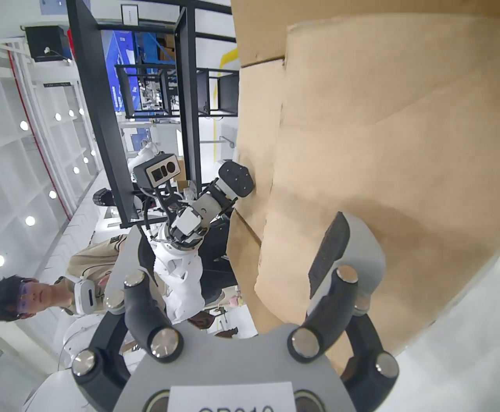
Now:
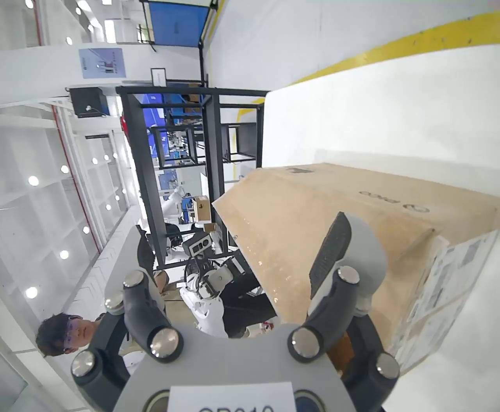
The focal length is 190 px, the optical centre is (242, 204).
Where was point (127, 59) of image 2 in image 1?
out of view
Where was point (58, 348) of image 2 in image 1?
[11, 314]
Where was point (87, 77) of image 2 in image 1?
[46, 13]
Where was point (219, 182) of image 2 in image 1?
[194, 129]
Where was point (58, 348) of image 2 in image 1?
[12, 314]
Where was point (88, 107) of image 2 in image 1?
[46, 49]
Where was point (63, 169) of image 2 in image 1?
[22, 126]
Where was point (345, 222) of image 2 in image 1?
on the gripper
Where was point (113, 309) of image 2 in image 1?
on the gripper
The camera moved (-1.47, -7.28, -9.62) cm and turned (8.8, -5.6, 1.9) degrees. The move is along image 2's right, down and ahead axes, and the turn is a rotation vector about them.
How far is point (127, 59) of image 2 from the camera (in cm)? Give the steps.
Same point in image 1: out of view, so can't triangulate
Depth by eye ≈ 267.7 cm
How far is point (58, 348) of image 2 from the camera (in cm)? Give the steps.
Same point in image 1: (12, 314)
Lens distortion: too large to triangulate
Depth by eye ≈ 75.7 cm
